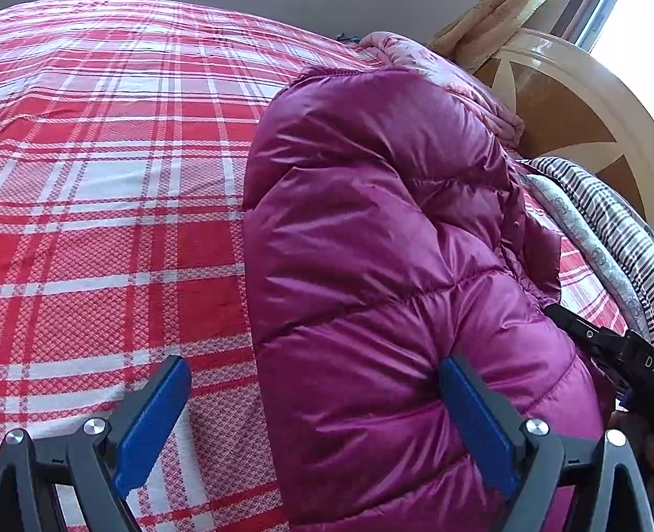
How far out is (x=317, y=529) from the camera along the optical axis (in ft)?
0.273

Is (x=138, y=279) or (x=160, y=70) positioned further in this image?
(x=160, y=70)

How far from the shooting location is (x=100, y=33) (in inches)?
12.91

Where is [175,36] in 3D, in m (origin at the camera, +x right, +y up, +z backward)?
(-0.254, 0.395, -0.408)

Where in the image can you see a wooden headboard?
[589,132]

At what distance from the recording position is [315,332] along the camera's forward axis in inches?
4.20

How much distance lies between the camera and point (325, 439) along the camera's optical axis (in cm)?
9.2

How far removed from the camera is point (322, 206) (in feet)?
0.393

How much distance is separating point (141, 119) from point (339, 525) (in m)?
0.291

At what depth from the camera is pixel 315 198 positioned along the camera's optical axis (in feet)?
0.396

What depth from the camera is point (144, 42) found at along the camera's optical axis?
34.9 centimetres

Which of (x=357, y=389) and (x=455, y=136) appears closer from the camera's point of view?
(x=357, y=389)

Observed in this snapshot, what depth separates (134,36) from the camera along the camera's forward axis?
0.357 metres

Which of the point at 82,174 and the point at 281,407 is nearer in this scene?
the point at 281,407

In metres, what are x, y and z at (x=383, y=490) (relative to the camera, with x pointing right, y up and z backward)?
(0.018, -0.070, -0.083)

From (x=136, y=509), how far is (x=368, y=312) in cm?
11.1

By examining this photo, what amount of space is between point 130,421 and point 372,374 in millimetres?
74

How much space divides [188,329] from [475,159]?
0.539 feet
